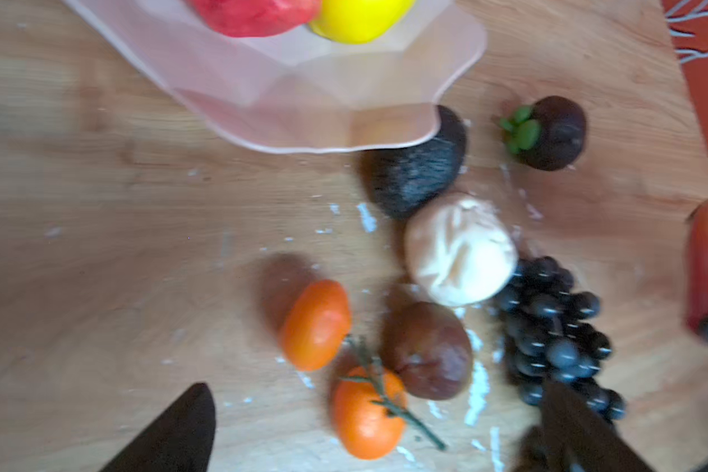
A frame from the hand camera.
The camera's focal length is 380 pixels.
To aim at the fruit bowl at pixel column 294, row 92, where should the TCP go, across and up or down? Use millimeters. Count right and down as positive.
[-50, -31]

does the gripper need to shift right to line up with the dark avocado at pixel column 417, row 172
Yes

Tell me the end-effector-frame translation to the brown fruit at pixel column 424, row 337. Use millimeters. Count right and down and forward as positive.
[+29, +75, +89]

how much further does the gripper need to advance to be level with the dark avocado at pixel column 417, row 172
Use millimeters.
152

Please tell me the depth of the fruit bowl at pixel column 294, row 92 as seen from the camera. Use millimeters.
240

